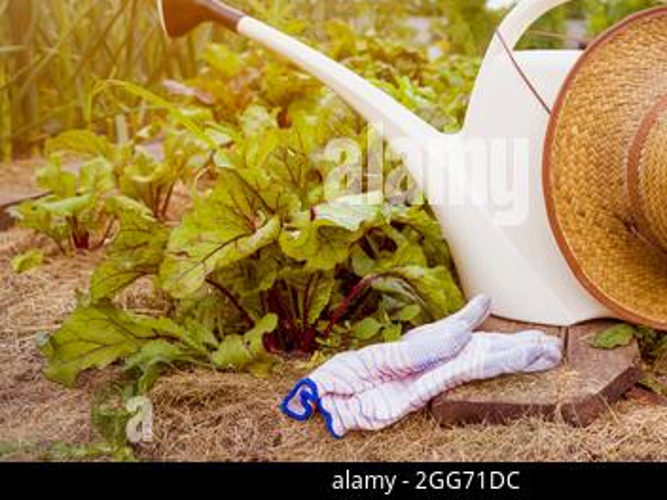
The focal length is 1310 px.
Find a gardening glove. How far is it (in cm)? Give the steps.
Location: (432, 381)
Edge pixels: (287, 413), (558, 339)
Size in pixels = √((558 − 287)² + (413 − 339)²) = 281 px
Real size ≈ 25.1 cm
Depth = focal length × real size ÷ size in pixels = 1310 × 25.1 ÷ 281 = 117.0 cm
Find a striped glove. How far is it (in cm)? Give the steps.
Location: (415, 370)
Edge pixels: (283, 410), (556, 338)
Size in pixels = √((556 − 283)² + (410 − 338)²) = 282 px
Real size ≈ 25.4 cm
Depth = focal length × real size ÷ size in pixels = 1310 × 25.4 ÷ 282 = 118.0 cm
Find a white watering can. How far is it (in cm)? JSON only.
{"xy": [487, 122], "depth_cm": 133.5}
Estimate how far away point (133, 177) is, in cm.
160.5
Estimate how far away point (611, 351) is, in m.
1.236
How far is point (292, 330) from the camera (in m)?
1.305
